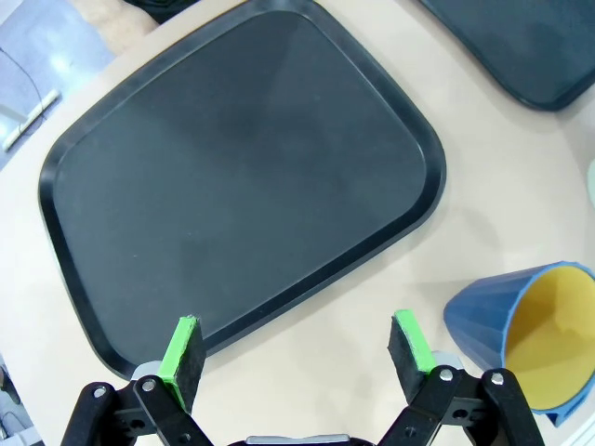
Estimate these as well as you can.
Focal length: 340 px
(1) Which one is closer up, the spot at 406,68 or the mug at 530,339?
1: the mug at 530,339 2: the spot at 406,68
Solution: 1: the mug at 530,339
(2) Kindly provide the distance between the mug at 530,339 and the spot at 269,184.
1: 37 cm 2: 23 cm
Solution: 2: 23 cm
(3) Tell me the distance from the camera to the spot at 391,190.
1: 48 cm 2: 25 cm
Solution: 2: 25 cm
(4) Could you estimate how far the spot at 194,40 is from the camera?
1: 28 cm 2: 17 cm 3: 49 cm
Solution: 1: 28 cm
(5) Estimate the distance between the camera and the spot at 394,46.
1: 14 cm 2: 27 cm
Solution: 2: 27 cm
(6) Depth to the spot at 489,12, please.
1: 18 cm 2: 26 cm 3: 12 cm
Solution: 2: 26 cm
